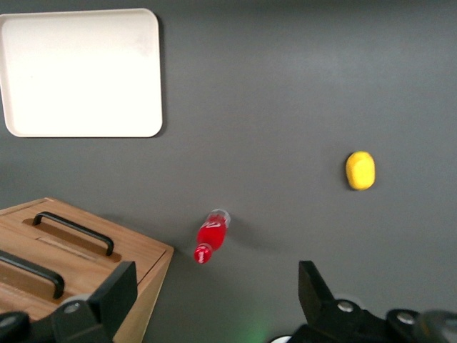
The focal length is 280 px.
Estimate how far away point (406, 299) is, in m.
0.63
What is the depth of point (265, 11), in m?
0.56
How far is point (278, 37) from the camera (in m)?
0.56
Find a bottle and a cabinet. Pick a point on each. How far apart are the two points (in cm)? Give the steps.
Bottle: at (212, 236), depth ≈ 50.7 cm
Cabinet: at (79, 257), depth ≈ 49.6 cm
Gap in the image plane ≈ 24.4 cm
Depth gap = 50.7 - 49.6 = 1.1 cm
Distance = √(gap in the image plane² + depth gap²) = √(24.4² + 1.1²) = 24.4 cm
